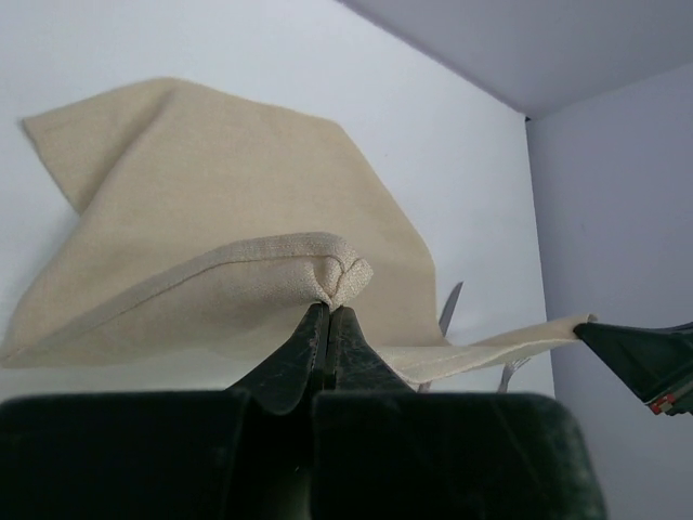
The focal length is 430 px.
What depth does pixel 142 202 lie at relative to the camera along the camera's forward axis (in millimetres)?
353

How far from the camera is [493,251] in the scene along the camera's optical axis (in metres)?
0.740

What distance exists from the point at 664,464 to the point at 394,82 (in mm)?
796

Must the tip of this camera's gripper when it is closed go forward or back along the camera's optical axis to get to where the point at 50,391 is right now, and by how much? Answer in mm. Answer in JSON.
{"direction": "forward", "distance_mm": 145}

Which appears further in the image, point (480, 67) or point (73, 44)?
point (480, 67)

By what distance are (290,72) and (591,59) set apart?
0.561 m

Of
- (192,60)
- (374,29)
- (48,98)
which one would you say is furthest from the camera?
(374,29)

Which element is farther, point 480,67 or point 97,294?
point 480,67

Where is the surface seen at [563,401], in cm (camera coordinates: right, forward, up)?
(43.6, 85.5, -27.5)

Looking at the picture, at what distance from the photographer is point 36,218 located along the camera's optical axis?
303 millimetres

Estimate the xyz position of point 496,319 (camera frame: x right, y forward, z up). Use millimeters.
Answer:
(249, 715, -90)

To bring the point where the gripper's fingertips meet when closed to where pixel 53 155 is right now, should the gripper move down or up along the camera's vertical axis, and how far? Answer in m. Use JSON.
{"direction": "up", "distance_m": 0.099}

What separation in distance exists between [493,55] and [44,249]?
2.299ft

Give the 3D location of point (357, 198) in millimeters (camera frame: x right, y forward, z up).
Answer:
(10, 528, 84)

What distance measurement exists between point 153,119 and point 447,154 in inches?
18.05

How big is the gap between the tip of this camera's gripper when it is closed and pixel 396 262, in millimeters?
419

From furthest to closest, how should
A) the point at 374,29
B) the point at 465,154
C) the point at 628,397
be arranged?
1. the point at 628,397
2. the point at 465,154
3. the point at 374,29

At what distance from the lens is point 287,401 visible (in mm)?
68

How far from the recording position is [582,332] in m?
0.409

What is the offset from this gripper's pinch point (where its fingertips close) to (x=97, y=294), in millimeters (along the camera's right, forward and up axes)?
(-186, 171, -5)

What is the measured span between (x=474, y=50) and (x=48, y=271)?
0.676m

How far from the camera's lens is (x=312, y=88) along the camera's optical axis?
0.501 m

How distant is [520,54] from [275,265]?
72.7 centimetres

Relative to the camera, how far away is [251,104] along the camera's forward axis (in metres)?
0.440

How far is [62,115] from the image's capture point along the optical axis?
1.056ft

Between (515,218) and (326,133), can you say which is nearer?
(326,133)

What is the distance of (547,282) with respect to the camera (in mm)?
895
